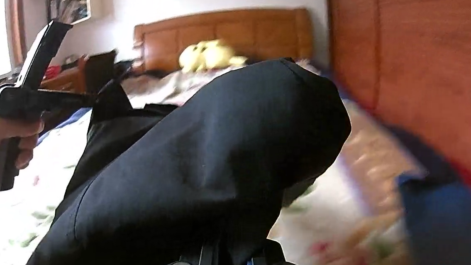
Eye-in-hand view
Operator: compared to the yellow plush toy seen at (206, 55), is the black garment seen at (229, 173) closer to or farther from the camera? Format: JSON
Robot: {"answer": "closer"}
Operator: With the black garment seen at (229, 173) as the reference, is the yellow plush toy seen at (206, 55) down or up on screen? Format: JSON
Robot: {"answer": "up"}
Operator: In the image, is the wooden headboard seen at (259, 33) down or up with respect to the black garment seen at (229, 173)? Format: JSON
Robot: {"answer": "up"}
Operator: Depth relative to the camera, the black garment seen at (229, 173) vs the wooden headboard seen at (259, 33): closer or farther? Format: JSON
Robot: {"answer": "closer"}
